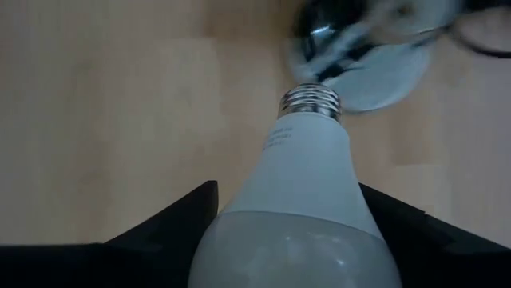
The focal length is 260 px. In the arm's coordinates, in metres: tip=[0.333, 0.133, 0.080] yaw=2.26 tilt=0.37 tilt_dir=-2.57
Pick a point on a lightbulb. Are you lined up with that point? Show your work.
Lightbulb: at (308, 168)
Where the gripper would land: (282, 189)
Error right in the image ~ 0.002 m
Error up in the image ~ 0.012 m
Image right, in the arm's axes = (cos(yaw), sin(yaw)) = (cos(2.26), sin(2.26)) = (-0.636, 0.772)
Image up, in the arm's axes = (-sin(yaw), cos(yaw)) = (-0.772, -0.636)
Move = error right * image right + error up * image up = 0.002 * (-0.636, 0.772) + 0.012 * (-0.772, -0.636) = (-0.011, -0.006) m
New position = tip + move = (0.333, 0.133) + (-0.011, -0.006) = (0.322, 0.127) m
Distance to move = sqrt((-0.011)**2 + (-0.006)**2) = 0.013 m
Lined up (within 0.02 m)? 0.013 < 0.02, so yes
